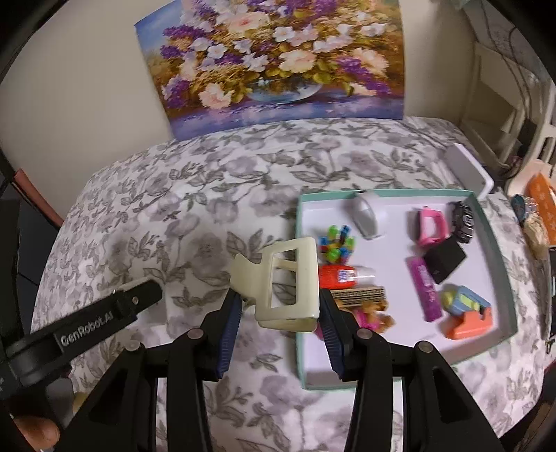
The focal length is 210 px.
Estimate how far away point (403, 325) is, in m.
0.192
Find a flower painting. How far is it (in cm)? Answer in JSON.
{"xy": [226, 63], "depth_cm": 33.7}
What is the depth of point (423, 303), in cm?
19.6
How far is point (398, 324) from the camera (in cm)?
19.4
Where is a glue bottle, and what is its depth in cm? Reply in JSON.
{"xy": [334, 276], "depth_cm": 21.9}
